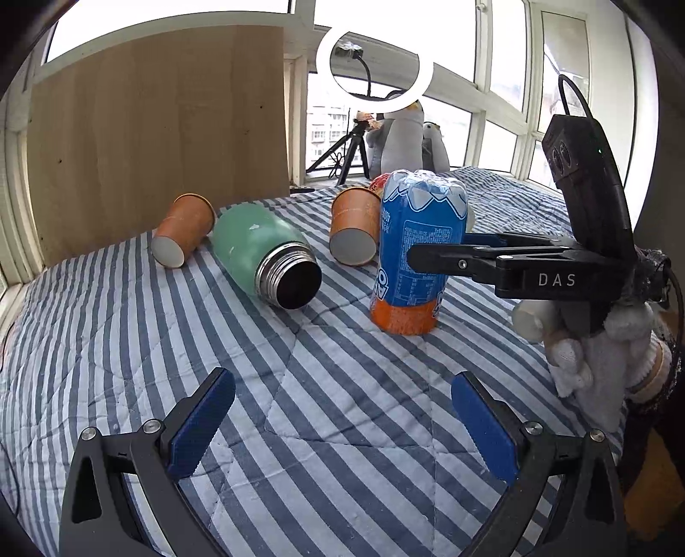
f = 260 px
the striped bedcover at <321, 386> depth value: 7in
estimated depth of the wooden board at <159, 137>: 13in
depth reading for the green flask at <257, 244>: 8in
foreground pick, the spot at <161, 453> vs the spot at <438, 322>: The spot at <161, 453>
